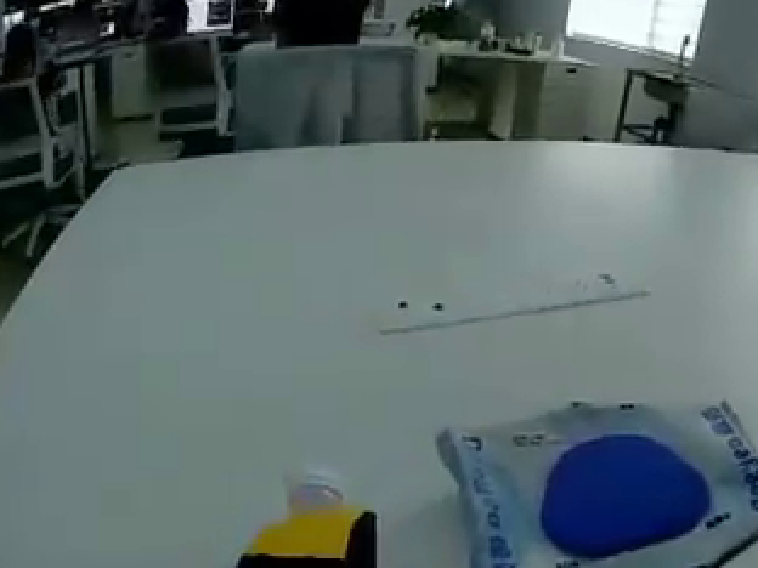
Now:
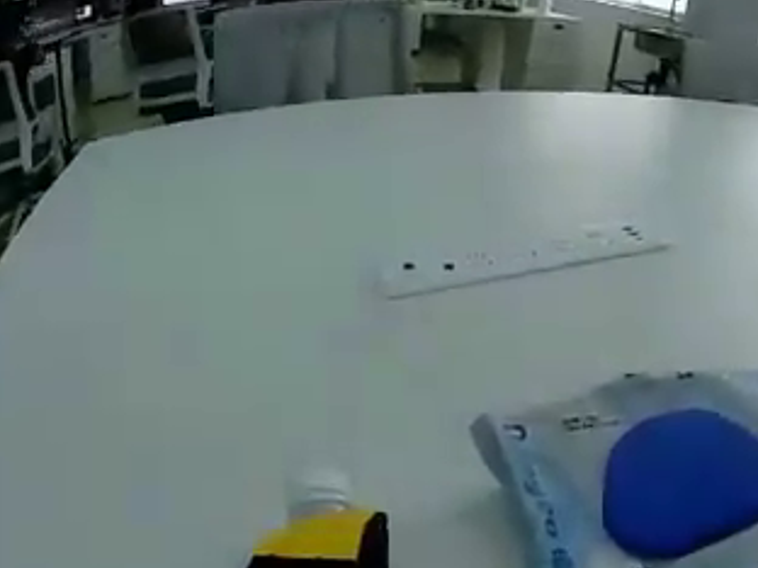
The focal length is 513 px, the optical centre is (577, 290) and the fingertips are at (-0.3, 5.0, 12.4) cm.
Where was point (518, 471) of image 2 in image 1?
[469, 473]
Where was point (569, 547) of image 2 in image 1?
[508, 538]
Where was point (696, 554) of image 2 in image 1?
[620, 555]
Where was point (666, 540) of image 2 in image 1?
[594, 540]
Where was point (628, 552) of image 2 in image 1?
[560, 548]
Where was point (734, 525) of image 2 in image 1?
[659, 534]
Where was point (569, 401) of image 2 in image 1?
[521, 422]
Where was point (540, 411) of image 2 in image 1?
[495, 428]
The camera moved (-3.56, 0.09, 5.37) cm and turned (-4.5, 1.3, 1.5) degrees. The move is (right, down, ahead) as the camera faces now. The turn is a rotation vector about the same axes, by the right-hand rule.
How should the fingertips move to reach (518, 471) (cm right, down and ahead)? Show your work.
In image 1: (469, 473)
Lens distortion: too large to triangulate
Depth ≈ 20.9 cm
Right of the camera ≈ -2.6 cm
Down from the camera ≈ 7.8 cm
From the fingertips = (right, down, depth) − fingertips = (-2.6, 7.8, 20.9) − (-0.3, 5.0, 12.4) = (-2.3, 2.8, 8.5) cm
Between the fingers? no
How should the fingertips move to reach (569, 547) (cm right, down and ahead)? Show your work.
In image 1: (508, 538)
Lens distortion: too large to triangulate
Depth ≈ 20.0 cm
Right of the camera ≈ -0.3 cm
Down from the camera ≈ 11.0 cm
From the fingertips = (right, down, depth) − fingertips = (-0.3, 11.0, 20.0) − (-0.3, 5.0, 12.4) = (0.0, 6.0, 7.6) cm
Between the fingers? no
